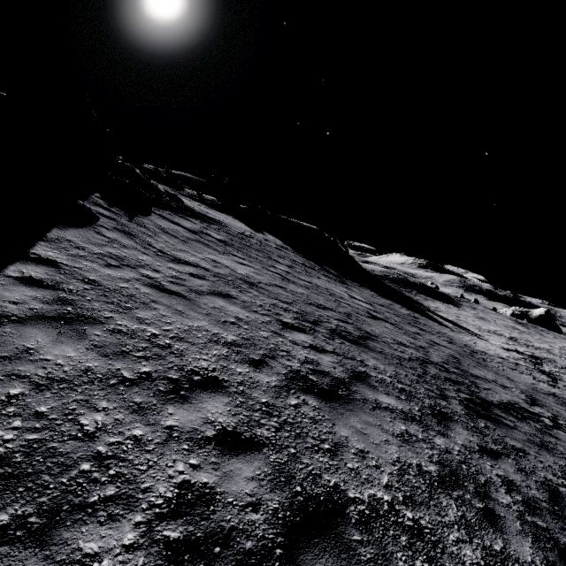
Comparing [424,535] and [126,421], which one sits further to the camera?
[424,535]

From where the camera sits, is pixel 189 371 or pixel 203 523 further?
pixel 189 371

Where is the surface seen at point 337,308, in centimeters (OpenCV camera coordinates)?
(246, 114, 1279)

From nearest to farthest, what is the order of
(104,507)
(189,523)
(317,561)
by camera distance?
1. (104,507)
2. (189,523)
3. (317,561)

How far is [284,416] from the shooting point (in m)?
4.23

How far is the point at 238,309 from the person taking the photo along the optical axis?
7.48 meters

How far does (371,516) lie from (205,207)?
3284 centimetres

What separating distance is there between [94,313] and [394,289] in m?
42.7

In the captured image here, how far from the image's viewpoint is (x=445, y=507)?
12.8ft

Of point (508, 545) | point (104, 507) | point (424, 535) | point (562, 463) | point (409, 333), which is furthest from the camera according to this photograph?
point (409, 333)

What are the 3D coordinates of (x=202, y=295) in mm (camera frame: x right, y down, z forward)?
(-2057, 330, 7273)

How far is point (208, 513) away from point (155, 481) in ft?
1.84

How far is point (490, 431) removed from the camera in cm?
713

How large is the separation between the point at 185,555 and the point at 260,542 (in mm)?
664

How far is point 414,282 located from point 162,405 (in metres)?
65.4

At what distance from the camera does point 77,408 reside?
2.93 metres

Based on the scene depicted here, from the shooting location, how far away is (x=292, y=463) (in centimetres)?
346

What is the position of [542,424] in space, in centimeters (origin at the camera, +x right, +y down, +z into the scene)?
(879, 481, 959)

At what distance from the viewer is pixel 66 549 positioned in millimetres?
1930

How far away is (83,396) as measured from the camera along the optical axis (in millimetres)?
3082

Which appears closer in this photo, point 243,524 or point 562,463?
point 243,524

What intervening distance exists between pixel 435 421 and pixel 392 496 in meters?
3.30

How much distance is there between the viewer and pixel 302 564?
247 centimetres
